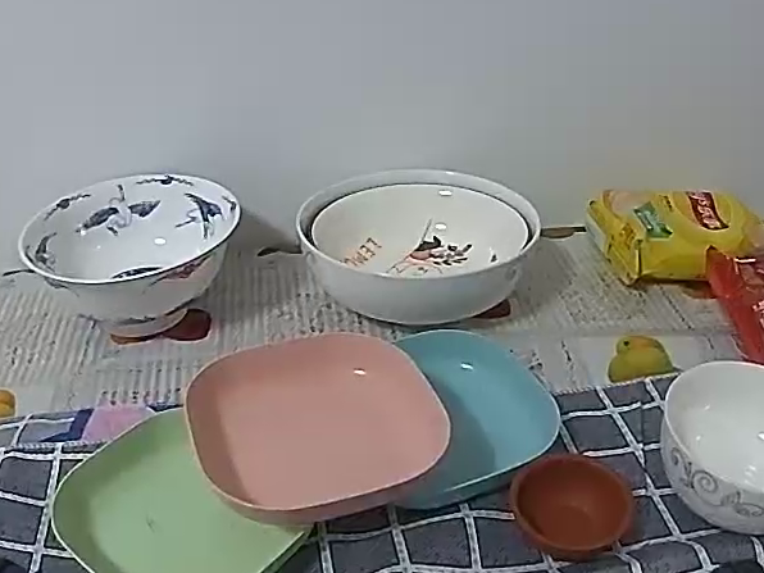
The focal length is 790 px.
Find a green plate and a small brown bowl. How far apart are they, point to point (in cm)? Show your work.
Green plate: at (142, 517), depth: about 45.8 cm
Small brown bowl: at (571, 505), depth: about 45.1 cm
Difference in the image plane: about 25.7 cm
Depth difference = 45.8 - 45.1 = 0.7 cm
Total distance = sqrt(difference in the image plane^2 + depth difference^2) = sqrt(25.7^2 + 0.7^2) = 25.7 cm
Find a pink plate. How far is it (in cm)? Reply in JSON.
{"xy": [321, 424], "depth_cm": 47.8}
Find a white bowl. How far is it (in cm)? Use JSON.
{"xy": [755, 448], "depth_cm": 46.9}
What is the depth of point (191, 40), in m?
0.63
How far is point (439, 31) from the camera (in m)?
0.65
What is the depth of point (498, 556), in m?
0.44
